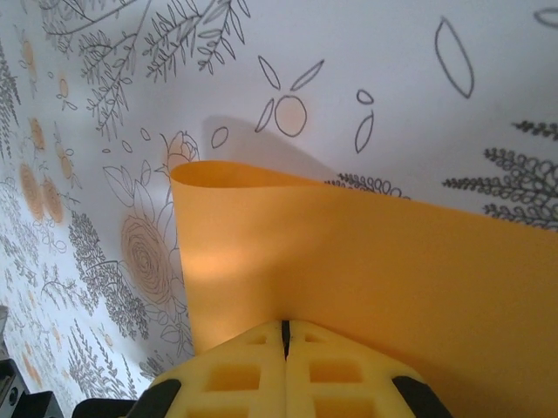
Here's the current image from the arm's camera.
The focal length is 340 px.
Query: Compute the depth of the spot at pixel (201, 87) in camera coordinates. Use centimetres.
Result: around 9 centimetres
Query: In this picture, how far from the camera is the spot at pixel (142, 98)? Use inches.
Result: around 5 inches
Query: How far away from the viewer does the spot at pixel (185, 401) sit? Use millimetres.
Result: around 57 millimetres
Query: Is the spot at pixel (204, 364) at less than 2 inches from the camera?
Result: no
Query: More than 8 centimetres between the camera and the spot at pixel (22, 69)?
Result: yes
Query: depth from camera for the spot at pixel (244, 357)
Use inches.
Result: around 3 inches
